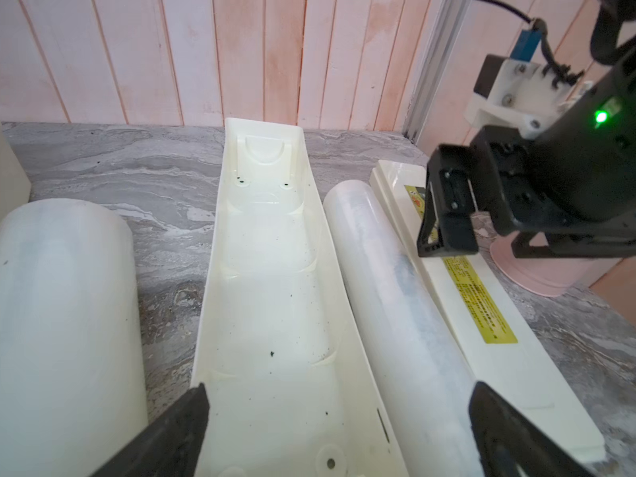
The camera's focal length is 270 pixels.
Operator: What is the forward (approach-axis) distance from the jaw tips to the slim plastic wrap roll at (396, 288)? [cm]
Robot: 9.8 cm.
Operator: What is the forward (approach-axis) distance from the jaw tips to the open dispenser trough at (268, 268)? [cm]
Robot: 14.9 cm.
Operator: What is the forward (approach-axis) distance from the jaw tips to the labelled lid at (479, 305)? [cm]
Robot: 11.7 cm.
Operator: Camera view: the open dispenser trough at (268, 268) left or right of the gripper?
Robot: My answer: left.
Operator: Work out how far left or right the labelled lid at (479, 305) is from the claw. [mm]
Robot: It comes to 120 mm right.
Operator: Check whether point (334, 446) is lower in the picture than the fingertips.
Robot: Yep.
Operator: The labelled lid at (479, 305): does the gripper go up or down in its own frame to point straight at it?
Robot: Move down.
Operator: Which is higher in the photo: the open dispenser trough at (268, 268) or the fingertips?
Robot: In the photo, the open dispenser trough at (268, 268) appears higher than the fingertips.
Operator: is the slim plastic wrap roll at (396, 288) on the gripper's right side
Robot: Yep
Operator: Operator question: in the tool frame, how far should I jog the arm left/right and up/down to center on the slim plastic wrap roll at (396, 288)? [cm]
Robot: It's 4.3 cm right and 2.7 cm down.
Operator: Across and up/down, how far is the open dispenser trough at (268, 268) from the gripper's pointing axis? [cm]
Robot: Move 6.4 cm left and 4.3 cm down.
